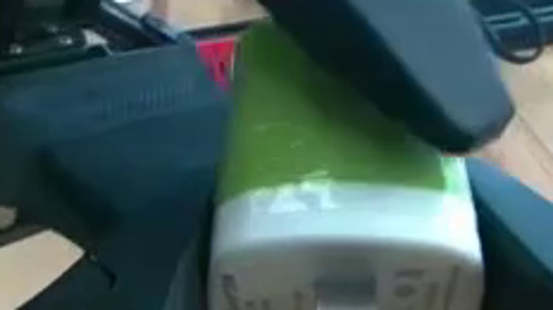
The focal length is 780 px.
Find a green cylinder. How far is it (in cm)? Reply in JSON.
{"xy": [337, 160], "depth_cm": 8.6}
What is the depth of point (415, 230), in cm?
8.1
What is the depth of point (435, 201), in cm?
8.4
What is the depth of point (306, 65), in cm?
9.8
